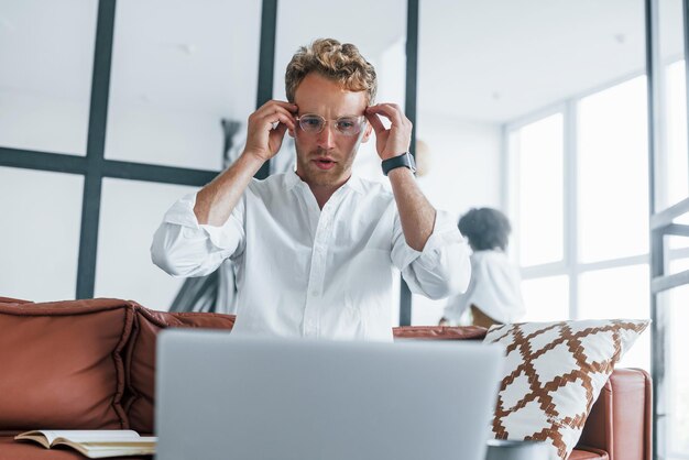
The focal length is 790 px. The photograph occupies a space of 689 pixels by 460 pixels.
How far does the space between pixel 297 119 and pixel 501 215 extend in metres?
3.19

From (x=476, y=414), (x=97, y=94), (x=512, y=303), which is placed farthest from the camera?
(x=512, y=303)

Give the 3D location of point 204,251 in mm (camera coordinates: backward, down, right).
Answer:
(-1674, 45, -297)

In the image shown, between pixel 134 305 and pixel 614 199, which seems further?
pixel 614 199

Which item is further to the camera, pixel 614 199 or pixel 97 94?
pixel 614 199

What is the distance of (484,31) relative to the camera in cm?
600

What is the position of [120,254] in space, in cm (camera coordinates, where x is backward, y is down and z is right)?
(-304, 10, -86)

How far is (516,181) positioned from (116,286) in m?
5.62

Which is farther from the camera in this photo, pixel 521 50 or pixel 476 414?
pixel 521 50

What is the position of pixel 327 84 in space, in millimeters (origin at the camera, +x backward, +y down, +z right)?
(-1752, -323, -38)

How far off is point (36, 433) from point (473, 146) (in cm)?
672

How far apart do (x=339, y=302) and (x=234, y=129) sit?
1737 millimetres

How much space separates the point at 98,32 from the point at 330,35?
99 centimetres

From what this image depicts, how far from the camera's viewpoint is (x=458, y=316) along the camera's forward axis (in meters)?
4.89

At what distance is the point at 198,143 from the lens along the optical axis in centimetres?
322

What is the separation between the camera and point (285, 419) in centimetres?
70

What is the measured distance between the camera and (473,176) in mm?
7910

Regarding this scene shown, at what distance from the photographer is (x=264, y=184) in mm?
1892

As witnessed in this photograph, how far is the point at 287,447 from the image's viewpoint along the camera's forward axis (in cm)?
71

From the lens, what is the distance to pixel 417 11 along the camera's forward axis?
3645mm

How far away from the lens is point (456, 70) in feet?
22.7

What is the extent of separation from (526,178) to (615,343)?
6.09 m

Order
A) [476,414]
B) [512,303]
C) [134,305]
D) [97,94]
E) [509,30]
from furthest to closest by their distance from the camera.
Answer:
[509,30] → [512,303] → [97,94] → [134,305] → [476,414]
